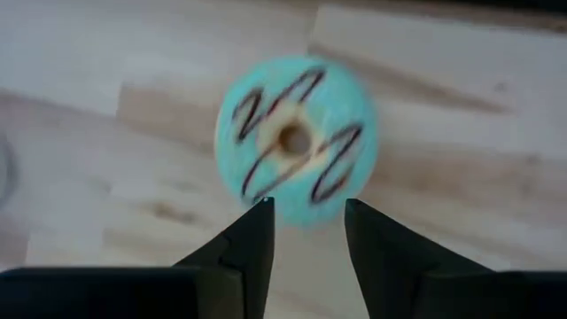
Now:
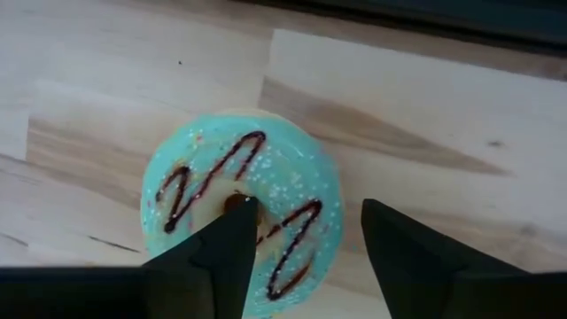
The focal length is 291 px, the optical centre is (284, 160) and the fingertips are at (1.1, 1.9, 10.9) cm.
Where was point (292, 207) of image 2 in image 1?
[340, 128]
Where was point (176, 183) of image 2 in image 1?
[250, 104]
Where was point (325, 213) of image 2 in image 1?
[364, 136]
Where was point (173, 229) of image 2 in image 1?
[242, 141]
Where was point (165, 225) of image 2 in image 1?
[236, 137]
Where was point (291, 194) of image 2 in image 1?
[340, 117]
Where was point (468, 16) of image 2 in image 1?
out of view
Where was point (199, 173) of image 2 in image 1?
[270, 95]
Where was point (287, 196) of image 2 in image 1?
[337, 119]
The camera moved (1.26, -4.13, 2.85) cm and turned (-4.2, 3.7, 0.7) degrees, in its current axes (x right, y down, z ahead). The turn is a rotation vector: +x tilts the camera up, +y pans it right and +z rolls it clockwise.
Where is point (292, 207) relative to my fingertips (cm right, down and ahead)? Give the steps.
In image 1: (340, 128)
Lens distortion: small
Corrected for the turn = (340, 128) rotated by (4.2, -3.7, -0.7) degrees = (321, 106)
Parallax in y = 106 − 207 = -101 px
Pixels from centre = 106 − 160 = -54 px
Depth = (focal length × move down − pixels from centre × move ahead) / parallax = (291 × (-4.13) − (-54) × 2.85) / (-101) = (-1201.83 − (-153.9)) / (-101) = -1047.93 / (-101) = 10.4 cm
Right of the camera = (x − centre x) × depth / focal length = (292 − 284) × 10.4 / 291 = 0.3 cm
Down from the camera = (y − centre y) × depth / focal length = (207 − 160) × 10.4 / 291 = 1.7 cm
Offset = (right, down, depth) − fingertips = (0.3, 1.7, 10.4) − (1.1, 1.9, 10.9) = (-0.8, -0.2, -0.5) cm
Would the fingertips close on that exact spot? yes
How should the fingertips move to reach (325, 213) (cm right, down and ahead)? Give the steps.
In image 1: (364, 136)
Lens distortion: small
Corrected for the turn = (364, 136) rotated by (4.2, -3.7, -0.7) degrees = (344, 114)
Parallax in y = 114 − 213 = -99 px
Pixels from centre = 114 − 160 = -46 px
Depth = (focal length × move down − pixels from centre × move ahead) / parallax = (291 × (-4.13) − (-46) × 2.85) / (-99) = (-1201.83 − (-131.1)) / (-99) = -1070.73 / (-99) = 10.8 cm
Right of the camera = (x − centre x) × depth / focal length = (325 − 284) × 10.8 / 291 = 1.5 cm
Down from the camera = (y − centre y) × depth / focal length = (213 − 160) × 10.8 / 291 = 2.0 cm
Offset = (right, down, depth) − fingertips = (1.5, 2.0, 10.8) − (1.1, 1.9, 10.9) = (0.4, 0.1, -0.1) cm
Would the fingertips close on that exact spot? yes
